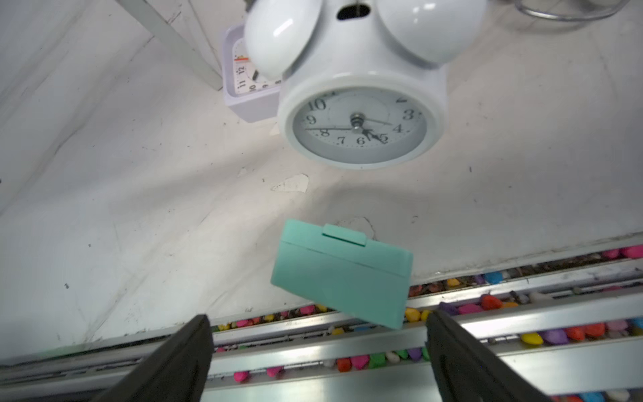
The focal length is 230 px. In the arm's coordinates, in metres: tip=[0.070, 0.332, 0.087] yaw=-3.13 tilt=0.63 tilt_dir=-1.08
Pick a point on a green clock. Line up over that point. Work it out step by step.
Green clock: at (342, 275)
Spot straight below the gripper: (328, 312)
Error right in the picture: about 0.007 m
Error up in the picture: about 0.016 m
Picture right, in the arm's axes = (cos(yaw), sin(yaw)) = (cos(-3.13), sin(-3.13)) = (-1.000, -0.012)
Picture up, in the arm's axes = (-sin(yaw), cos(yaw)) = (0.012, -1.000)
Move = error right * picture right + error up * picture up = 0.007 * (-1.000, -0.012) + 0.016 * (0.012, -1.000) = (-0.007, -0.016) m
New position = tip + move = (0.070, 0.332) + (-0.007, -0.016) = (0.063, 0.316) m
Distance to move = sqrt((-0.007)^2 + (-0.016)^2) = 0.017 m
Lined up before moving (within 0.02 m)? 0.017 < 0.02, so yes
